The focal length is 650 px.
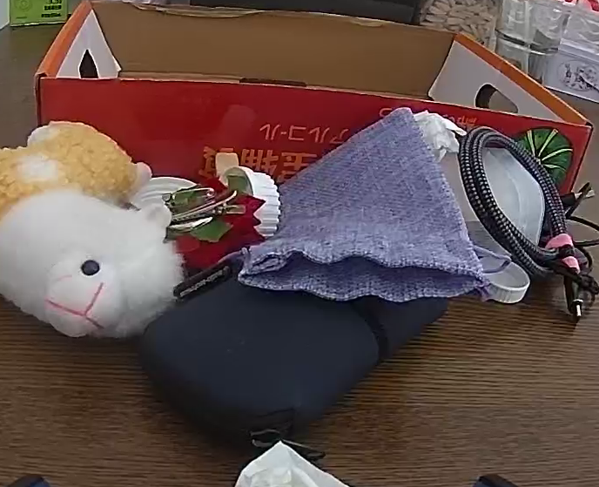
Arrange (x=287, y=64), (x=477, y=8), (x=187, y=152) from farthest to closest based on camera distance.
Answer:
(x=477, y=8), (x=287, y=64), (x=187, y=152)

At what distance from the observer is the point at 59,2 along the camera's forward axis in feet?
2.33

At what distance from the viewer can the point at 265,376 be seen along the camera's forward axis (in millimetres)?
213

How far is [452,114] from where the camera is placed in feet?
1.17

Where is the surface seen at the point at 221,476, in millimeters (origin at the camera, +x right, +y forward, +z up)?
(-26, 206, -77)

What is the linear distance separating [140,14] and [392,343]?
1.267 ft

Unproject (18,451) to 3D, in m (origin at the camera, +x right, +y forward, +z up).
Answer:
(-0.096, 0.199, -0.070)

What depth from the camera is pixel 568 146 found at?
0.39 metres

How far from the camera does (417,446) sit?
230mm

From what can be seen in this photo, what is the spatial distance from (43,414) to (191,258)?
9.0cm

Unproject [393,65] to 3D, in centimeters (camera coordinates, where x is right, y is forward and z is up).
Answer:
(8.6, 57.6, 16.3)

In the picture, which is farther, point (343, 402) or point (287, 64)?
point (287, 64)

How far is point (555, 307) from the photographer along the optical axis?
327mm

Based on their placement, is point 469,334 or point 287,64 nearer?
point 469,334

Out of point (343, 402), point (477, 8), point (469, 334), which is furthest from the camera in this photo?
point (477, 8)

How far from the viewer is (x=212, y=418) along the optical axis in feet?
0.68

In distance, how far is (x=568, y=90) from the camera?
0.77 meters

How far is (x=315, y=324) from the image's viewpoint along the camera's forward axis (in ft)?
0.77

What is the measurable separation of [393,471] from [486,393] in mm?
65

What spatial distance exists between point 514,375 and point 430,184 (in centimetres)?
9.4

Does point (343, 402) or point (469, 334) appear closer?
point (343, 402)

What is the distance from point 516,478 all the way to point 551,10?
2.146 feet

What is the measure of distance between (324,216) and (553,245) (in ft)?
0.42
